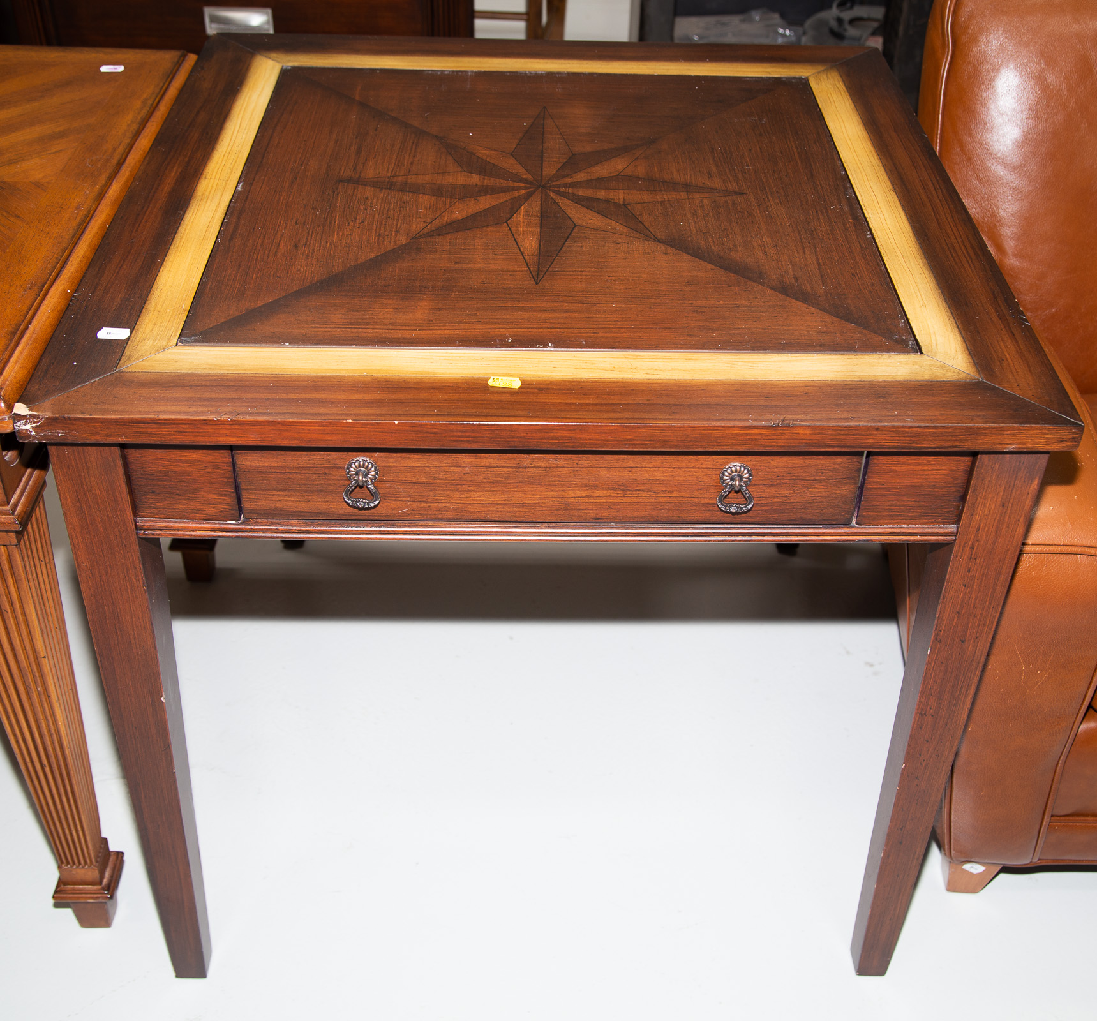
Operator: How wide is the carved plinth foot seen at (91, 889) from the gripper's point of view?
[A] 13 centimeters
[B] 2 centimeters
[C] 4 centimeters
[D] 7 centimeters
Robot: D
Operator: How far off is the table drawer from whoever took this picture?
[A] 281 centimeters
[B] 191 centimeters
[C] 130 centimeters
Robot: C
Operator: I'm about to grab the tapered wooden table leg seen at (138, 688). How wide is it?
[A] 6 centimeters
[B] 4 centimeters
Robot: A
Operator: Tell me the distance from the viewpoint to the carved plinth foot seen at (91, 889).
[A] 161 centimeters
[B] 103 centimeters
Robot: A
Operator: Guess the length of the light wood inlay banding seen at (547, 364).
[A] 68 centimeters
[B] 21 centimeters
[C] 31 centimeters
[D] 46 centimeters
Robot: A
